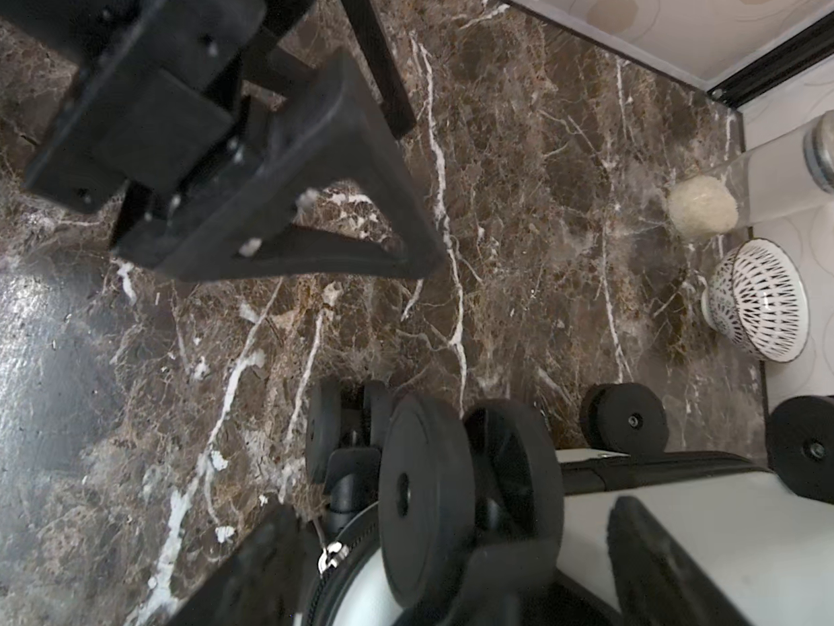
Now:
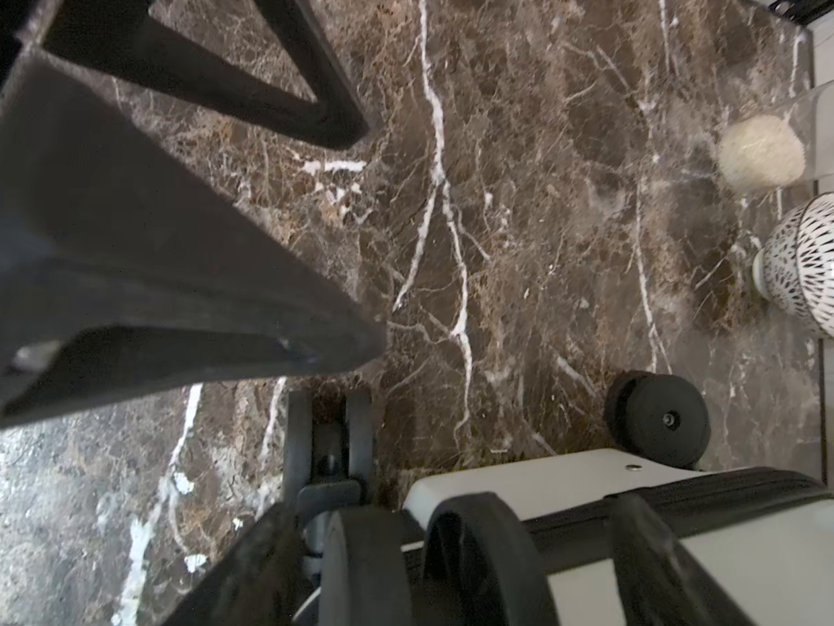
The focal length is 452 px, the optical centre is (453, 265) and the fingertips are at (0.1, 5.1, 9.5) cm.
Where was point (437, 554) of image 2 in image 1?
[478, 431]
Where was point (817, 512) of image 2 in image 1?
[750, 478]
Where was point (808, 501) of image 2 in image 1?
[744, 470]
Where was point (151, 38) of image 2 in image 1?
[276, 57]
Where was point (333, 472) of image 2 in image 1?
[356, 443]
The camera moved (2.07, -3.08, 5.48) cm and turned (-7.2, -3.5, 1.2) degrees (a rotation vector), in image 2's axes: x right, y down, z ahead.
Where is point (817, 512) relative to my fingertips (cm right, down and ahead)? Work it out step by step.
Match in image 1: (750, 478)
Lens distortion: small
Corrected for the turn = (750, 478) rotated by (7.2, 3.5, -1.2) degrees = (779, 413)
Parallax in y = 413 - 512 = -99 px
Pixels from centre = 413 - 265 = 148 px
Depth = (focal length * move down - pixels from centre * move ahead) / parallax = (452 * (-3.08) - 148 * 5.48) / (-99) = (-1392.16 - 811.04) / (-99) = -2203.2 / (-99) = 22.3 cm
Right of the camera: about 18.0 cm
Down from the camera: about 11.4 cm
From the fingertips = (right, down, depth) - fingertips = (18.0, 11.4, 22.3) - (0.1, 5.1, 9.5) = (17.9, 6.3, 12.8) cm
Would closing now pinch that exact spot? no
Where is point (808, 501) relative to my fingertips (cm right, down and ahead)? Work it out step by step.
Match in image 1: (744, 470)
Lens distortion: small
Corrected for the turn = (744, 470) rotated by (7.2, 3.5, -1.2) degrees = (773, 406)
Parallax in y = 406 - 501 = -95 px
Pixels from centre = 406 - 265 = 141 px
Depth = (focal length * move down - pixels from centre * move ahead) / parallax = (452 * (-3.08) - 141 * 5.48) / (-95) = (-1392.16 - 772.68) / (-95) = -2164.84 / (-95) = 22.8 cm
Right of the camera: about 18.0 cm
Down from the camera: about 11.1 cm
From the fingertips = (right, down, depth) - fingertips = (18.0, 11.1, 22.8) - (0.1, 5.1, 9.5) = (17.9, 6.0, 13.3) cm
Would closing now pinch that exact spot? no
